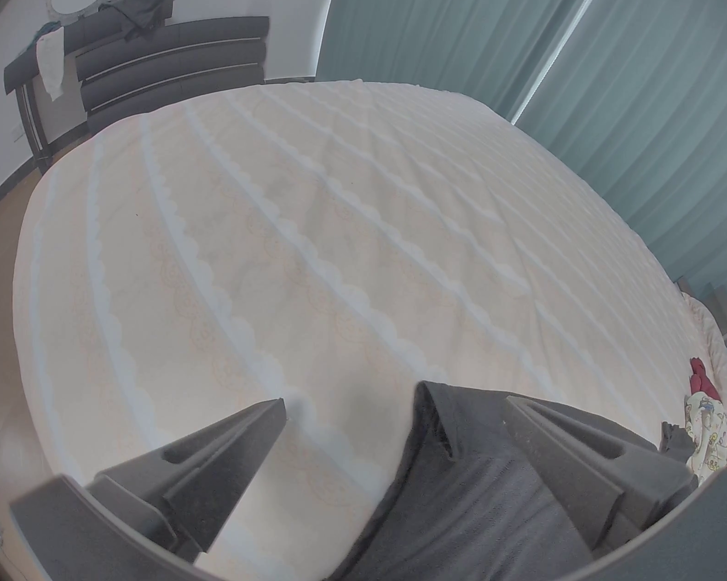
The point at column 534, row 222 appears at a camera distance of 323 millimetres.
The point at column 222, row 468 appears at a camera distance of 55 millimetres.
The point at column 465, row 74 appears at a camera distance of 968 millimetres.
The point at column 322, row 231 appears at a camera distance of 206 millimetres.
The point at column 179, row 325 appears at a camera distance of 138 millimetres.
